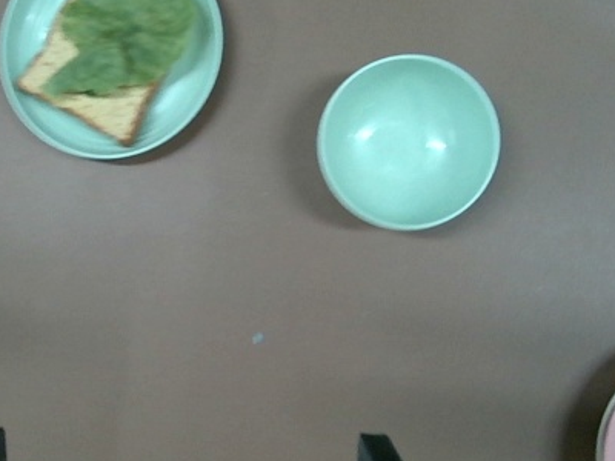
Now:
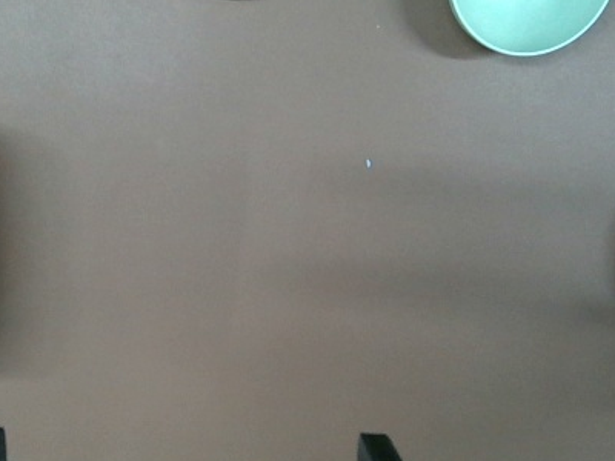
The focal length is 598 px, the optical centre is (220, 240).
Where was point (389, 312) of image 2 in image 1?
out of view
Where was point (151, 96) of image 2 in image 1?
[31, 257]
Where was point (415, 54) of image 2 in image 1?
[304, 223]
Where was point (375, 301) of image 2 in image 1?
out of view
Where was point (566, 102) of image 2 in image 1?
[473, 278]
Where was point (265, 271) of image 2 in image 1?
[143, 454]
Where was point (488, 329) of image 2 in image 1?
out of view
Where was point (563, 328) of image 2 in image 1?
out of view
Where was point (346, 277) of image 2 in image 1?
out of view
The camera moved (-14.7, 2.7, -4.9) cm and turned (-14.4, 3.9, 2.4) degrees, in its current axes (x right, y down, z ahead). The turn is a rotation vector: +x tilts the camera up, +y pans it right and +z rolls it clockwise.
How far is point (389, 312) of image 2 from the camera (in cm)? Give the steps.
Match in image 1: out of view, so can't triangulate
Depth by eye ≈ 61.2 cm
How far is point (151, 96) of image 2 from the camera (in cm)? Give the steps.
Match in image 1: (31, 257)
Lens distortion: small
With the camera's turn undone = (31, 257) rotated by (14.4, -3.9, -2.4) degrees = (-22, 112)
Parallax in x = -22 − 151 = -173 px
Pixels from centre = -22 − 220 = -242 px
Depth = (focal length × move right − pixels from centre × move ahead) / parallax = (598 × (-14.7) − (-242) × (-4.9)) / (-173) = (-8790.6 − 1185.8) / (-173) = -9976.4 / (-173) = 57.7 cm
